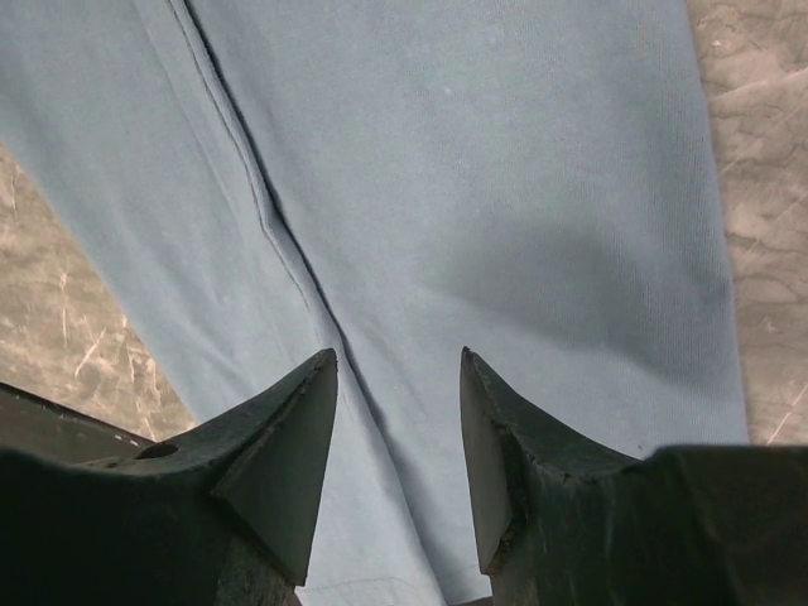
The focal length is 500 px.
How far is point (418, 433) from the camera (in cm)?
22.6
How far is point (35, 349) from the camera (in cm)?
28.1
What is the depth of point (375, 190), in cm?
17.6
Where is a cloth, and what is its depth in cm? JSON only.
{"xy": [394, 183], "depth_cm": 17.3}
